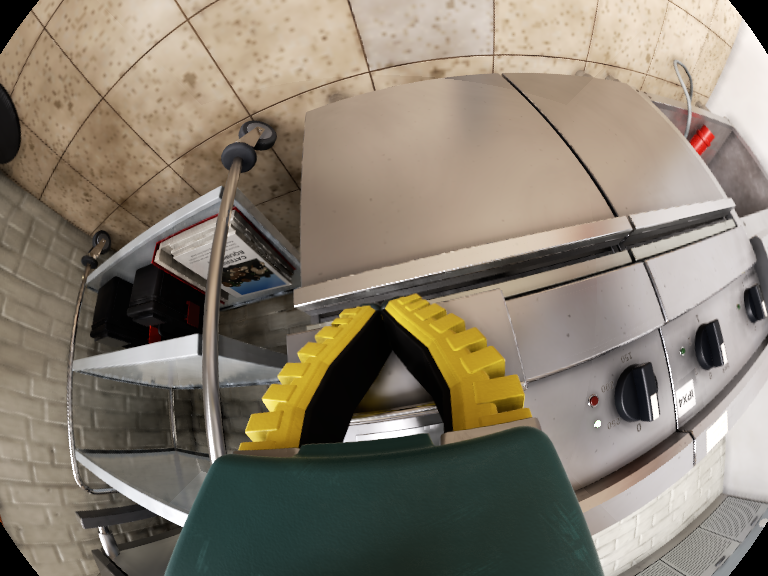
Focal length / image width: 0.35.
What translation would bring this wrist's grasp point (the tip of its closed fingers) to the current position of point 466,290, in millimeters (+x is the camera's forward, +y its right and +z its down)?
(124, 81, -17)

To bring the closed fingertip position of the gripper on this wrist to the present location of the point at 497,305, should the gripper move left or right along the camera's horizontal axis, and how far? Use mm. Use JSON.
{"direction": "right", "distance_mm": 62}

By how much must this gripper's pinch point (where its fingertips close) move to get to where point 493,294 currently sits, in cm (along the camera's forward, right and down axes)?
(0.5, 6.0, -1.6)

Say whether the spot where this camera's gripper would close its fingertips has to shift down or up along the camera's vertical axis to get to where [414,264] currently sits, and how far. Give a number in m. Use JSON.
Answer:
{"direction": "up", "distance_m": 0.042}

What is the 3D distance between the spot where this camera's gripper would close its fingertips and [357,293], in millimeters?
124

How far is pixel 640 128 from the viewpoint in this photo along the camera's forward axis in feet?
0.932

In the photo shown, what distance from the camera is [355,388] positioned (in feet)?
0.353

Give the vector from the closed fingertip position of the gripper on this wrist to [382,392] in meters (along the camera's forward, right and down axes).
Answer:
(-0.001, -0.002, 0.036)

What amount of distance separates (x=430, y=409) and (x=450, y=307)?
0.058 metres

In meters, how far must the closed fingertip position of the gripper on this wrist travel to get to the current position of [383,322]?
0.007

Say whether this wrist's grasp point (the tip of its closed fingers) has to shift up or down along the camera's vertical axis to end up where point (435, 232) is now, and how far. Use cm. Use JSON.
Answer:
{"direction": "up", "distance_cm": 7.9}

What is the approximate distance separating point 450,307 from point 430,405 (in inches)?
2.21

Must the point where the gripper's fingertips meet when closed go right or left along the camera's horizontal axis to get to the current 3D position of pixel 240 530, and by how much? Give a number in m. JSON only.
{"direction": "left", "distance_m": 0.028}

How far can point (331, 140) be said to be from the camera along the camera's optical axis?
379 mm

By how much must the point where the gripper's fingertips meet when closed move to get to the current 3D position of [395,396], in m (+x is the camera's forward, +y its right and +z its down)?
(-0.003, 0.005, 0.038)

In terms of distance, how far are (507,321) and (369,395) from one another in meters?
0.085

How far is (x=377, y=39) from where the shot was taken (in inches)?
15.74

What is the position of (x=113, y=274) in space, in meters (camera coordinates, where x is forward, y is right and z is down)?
(0.548, -0.852, -0.043)

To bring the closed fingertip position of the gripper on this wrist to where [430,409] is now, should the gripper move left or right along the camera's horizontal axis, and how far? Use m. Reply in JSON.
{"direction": "right", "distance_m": 0.019}

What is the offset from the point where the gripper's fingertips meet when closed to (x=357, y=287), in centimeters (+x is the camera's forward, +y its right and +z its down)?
(11.9, -2.7, -2.0)
